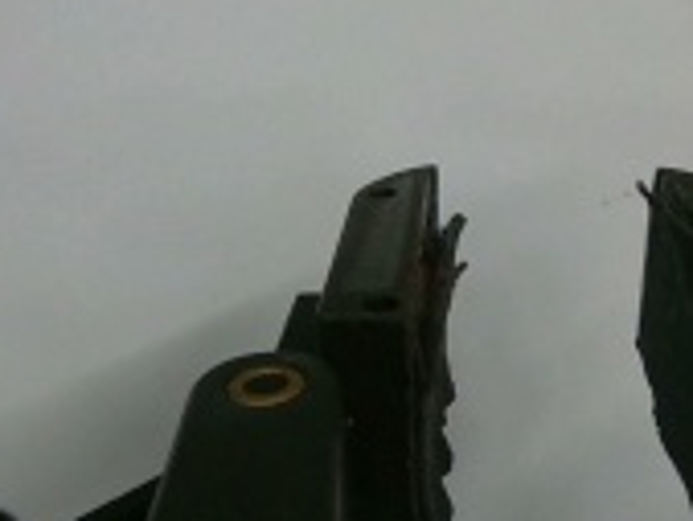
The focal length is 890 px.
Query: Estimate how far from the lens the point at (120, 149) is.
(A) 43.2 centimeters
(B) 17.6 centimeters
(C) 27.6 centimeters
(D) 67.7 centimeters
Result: B
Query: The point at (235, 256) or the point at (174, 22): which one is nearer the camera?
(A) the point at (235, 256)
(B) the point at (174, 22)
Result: A
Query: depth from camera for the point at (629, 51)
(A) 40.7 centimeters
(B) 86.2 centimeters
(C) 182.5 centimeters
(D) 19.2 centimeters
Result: D
